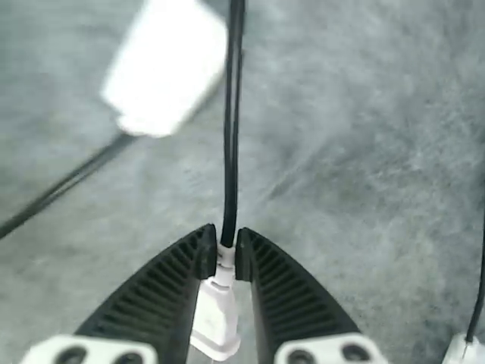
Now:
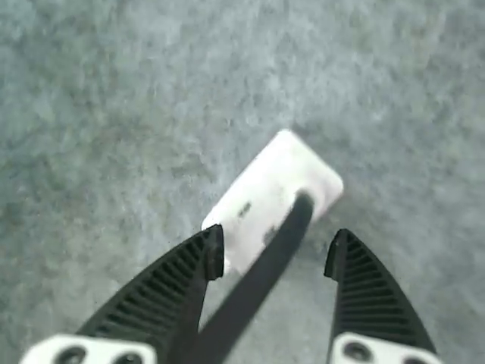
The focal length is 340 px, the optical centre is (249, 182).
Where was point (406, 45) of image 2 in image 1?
out of view
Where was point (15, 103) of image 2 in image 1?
out of view
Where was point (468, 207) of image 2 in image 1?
[376, 92]
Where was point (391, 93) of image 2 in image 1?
out of view
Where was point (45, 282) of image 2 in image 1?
out of view
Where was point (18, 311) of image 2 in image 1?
out of view
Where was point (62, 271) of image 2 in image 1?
out of view
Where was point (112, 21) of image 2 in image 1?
out of view
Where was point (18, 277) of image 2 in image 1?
out of view
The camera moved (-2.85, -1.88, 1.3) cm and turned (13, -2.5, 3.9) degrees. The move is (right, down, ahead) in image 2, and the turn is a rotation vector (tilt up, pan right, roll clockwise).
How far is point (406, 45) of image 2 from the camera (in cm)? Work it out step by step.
Match in image 1: out of view, so can't triangulate
Estimated depth ≈ 13.3 cm
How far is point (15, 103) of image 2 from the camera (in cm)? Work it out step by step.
Match in image 1: out of view, so can't triangulate
Estimated depth ≈ 13.8 cm
